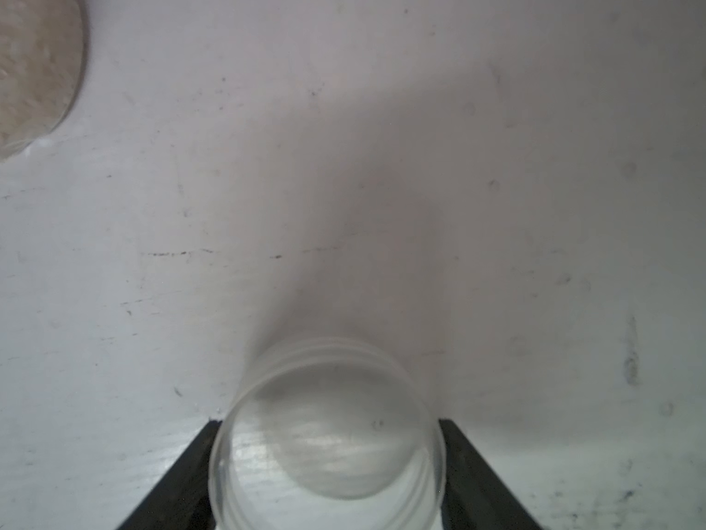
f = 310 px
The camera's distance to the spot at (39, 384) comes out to 11 cm.
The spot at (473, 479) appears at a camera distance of 7 cm.
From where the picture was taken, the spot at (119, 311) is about 10 cm away.
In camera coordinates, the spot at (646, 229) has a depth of 10 cm.
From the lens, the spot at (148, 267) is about 10 cm away.
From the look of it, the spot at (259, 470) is 11 cm from the camera.
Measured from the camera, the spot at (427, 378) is 11 cm away.
